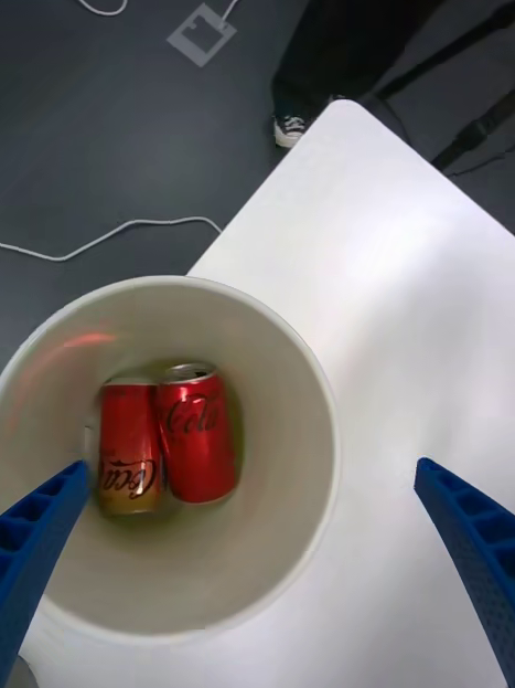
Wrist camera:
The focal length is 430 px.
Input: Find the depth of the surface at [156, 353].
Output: Maybe 38.5 cm.
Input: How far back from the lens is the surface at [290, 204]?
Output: I'd say 58.3 cm.
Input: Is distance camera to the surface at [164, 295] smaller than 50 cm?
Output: Yes
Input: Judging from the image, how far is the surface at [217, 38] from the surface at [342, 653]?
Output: Roughly 175.4 cm in a straight line.
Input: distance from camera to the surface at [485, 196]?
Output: I'd estimate 162.5 cm.
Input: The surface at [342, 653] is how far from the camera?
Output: 47.0 cm from the camera.
